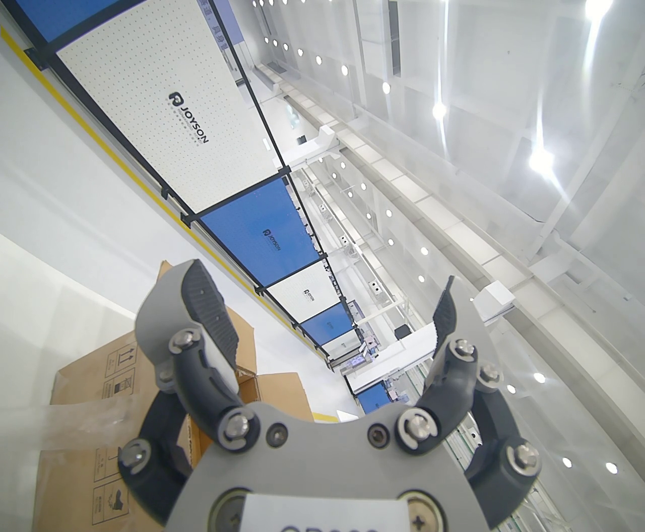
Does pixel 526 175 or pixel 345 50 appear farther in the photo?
pixel 345 50

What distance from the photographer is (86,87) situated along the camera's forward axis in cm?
148.3

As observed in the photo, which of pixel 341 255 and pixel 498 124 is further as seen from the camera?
pixel 341 255

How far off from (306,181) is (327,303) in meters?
5.902

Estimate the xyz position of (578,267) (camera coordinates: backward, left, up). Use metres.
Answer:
(-4.222, -4.688, -0.031)

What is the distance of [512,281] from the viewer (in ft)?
16.260

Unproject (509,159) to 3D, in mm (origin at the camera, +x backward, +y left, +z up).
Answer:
(-4520, -3504, 2065)

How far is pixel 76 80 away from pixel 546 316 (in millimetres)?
6960

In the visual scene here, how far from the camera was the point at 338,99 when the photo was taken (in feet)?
26.018

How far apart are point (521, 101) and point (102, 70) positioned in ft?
18.197

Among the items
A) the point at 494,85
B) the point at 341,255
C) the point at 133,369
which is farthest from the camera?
the point at 341,255

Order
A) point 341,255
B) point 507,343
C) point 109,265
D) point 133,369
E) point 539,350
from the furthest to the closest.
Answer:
point 341,255
point 507,343
point 539,350
point 109,265
point 133,369

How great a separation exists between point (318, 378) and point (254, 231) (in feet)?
9.583

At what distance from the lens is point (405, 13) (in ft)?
14.846

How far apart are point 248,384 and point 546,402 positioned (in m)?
7.550

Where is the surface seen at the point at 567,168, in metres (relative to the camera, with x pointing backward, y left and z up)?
(-3.736, -3.995, 1.633)

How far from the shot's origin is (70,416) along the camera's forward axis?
0.742 ft

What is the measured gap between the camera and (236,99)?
1807 mm

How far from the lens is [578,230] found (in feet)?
13.086

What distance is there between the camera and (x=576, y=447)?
470.7 cm

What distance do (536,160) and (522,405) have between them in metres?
5.919

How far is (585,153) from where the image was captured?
134.19 inches

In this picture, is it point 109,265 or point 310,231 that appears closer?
point 109,265
